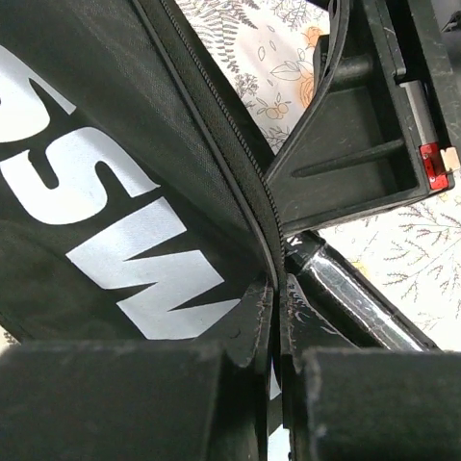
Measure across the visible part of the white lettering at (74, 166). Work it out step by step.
True span ≈ 4.7 cm
Edge pixels: (61, 137), (95, 213)
Span in the image = sqrt((95 - 61)^2 + (213 - 137)^2) = 83 px
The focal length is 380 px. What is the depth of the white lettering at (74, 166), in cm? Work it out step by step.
Depth = focal length * true span / span in the image = 380 * 4.7 / 83 = 21.5 cm
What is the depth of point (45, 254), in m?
0.198
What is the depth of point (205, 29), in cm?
26.7
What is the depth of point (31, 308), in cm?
18.9
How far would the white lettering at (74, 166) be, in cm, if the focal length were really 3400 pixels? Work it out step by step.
Depth = focal length * true span / span in the image = 3400 * 4.7 / 83 = 192.5 cm
